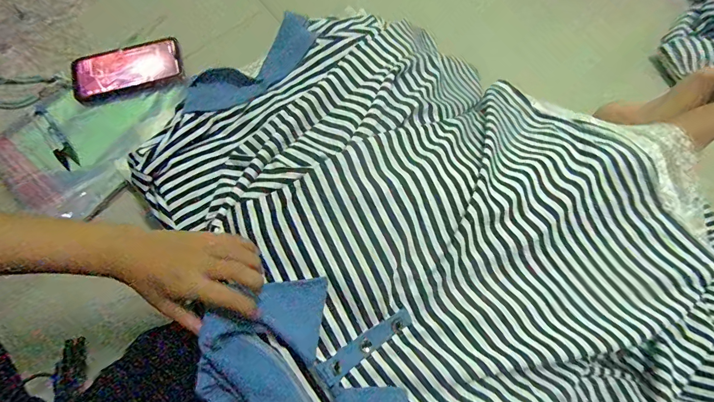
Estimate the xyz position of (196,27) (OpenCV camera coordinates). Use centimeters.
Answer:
(-44.0, -47.5, 105.3)

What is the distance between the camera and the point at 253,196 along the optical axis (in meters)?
0.40

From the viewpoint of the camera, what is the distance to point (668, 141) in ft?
1.55

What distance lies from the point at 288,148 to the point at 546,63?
29.47 inches

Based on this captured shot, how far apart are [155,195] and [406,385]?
0.36 m

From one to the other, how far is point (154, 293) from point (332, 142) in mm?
230

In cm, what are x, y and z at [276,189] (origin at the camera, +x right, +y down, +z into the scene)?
(-8.5, -1.2, 40.3)

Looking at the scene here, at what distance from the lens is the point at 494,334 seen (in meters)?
0.39

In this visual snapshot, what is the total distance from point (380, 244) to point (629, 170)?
311mm

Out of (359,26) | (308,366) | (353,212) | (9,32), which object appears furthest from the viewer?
(9,32)

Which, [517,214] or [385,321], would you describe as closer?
[385,321]

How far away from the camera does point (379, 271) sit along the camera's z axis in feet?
1.28

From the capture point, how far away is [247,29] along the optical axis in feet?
3.72

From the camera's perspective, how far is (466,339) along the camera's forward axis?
15.33 inches

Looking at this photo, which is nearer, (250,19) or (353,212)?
(353,212)

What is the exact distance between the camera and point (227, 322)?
0.34 metres

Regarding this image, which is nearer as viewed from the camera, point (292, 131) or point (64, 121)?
point (292, 131)

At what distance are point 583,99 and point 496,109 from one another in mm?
510

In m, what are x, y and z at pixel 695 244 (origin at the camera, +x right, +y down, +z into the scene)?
(0.405, 0.052, 0.460)

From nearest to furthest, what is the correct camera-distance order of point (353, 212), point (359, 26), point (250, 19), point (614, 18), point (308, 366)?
1. point (308, 366)
2. point (353, 212)
3. point (359, 26)
4. point (614, 18)
5. point (250, 19)

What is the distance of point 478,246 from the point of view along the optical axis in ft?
1.33

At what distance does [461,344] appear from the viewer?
15.30 inches

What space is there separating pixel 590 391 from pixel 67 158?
748 mm
